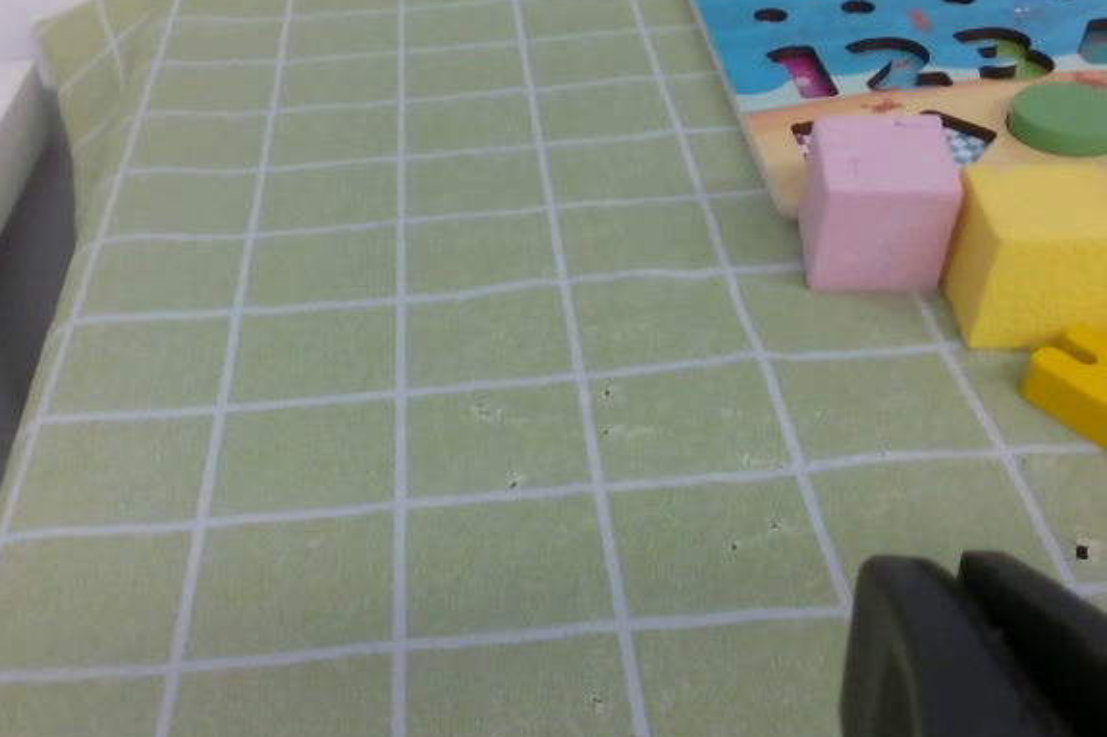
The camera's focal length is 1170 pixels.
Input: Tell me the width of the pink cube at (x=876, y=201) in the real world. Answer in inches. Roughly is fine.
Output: The pink cube at (x=876, y=201): about 2 inches.
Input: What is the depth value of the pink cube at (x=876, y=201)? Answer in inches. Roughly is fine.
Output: 13 inches from the camera.
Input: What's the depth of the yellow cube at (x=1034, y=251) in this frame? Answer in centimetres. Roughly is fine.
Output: Estimated at 30 centimetres.
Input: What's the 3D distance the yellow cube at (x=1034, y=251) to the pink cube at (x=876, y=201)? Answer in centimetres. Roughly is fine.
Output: 4 centimetres or so.
